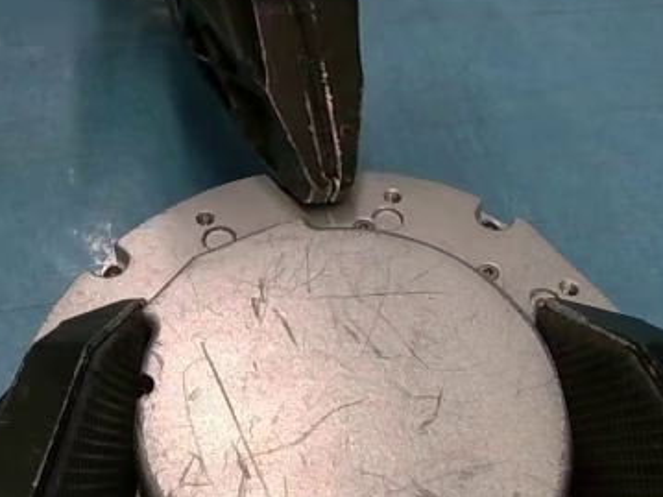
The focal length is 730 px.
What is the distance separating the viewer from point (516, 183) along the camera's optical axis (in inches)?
6.89

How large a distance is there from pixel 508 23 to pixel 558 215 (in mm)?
69

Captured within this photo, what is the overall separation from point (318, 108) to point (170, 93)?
0.082 metres

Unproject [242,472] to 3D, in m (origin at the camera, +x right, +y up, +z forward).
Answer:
(-0.010, -0.026, 0.082)

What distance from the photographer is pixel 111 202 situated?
0.526 feet

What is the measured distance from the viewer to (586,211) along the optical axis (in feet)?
0.565

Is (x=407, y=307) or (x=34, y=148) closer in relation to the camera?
(x=407, y=307)

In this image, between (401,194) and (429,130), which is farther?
(429,130)

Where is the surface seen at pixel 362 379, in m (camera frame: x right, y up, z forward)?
(0.004, -0.016, 0.091)

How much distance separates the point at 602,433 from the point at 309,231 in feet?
0.152

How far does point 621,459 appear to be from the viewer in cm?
8.2

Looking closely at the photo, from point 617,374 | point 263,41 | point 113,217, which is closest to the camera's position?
point 617,374

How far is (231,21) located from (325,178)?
29 mm

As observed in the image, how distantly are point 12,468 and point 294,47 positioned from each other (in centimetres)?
7.5

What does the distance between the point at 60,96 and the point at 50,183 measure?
0.091ft

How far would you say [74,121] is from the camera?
172 mm

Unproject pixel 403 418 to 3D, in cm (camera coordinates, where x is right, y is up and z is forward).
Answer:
(0.8, -2.0, 8.8)

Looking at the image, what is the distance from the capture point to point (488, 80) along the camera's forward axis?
19.5 centimetres

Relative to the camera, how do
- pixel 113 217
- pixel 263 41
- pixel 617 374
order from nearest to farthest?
pixel 617 374 → pixel 263 41 → pixel 113 217

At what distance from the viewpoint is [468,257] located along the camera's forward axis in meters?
0.111

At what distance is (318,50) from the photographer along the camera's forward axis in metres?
0.112

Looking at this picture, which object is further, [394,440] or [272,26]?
[272,26]

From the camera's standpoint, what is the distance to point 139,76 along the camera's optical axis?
0.183 m
